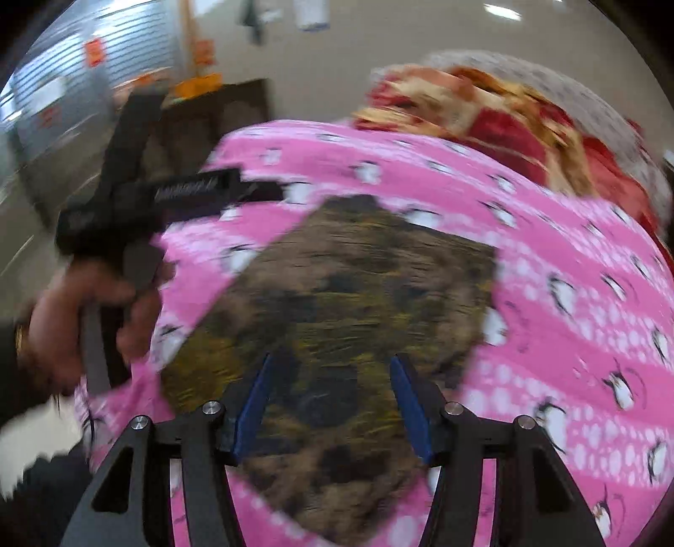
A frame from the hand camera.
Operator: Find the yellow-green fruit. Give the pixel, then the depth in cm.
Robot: Not visible.
Operator: So which is further, point [255, 110] or point [474, 272]?
Robot: point [255, 110]
Operator: How far is point [482, 232] from me, looking through this camera, in cm?
Robot: 23.1
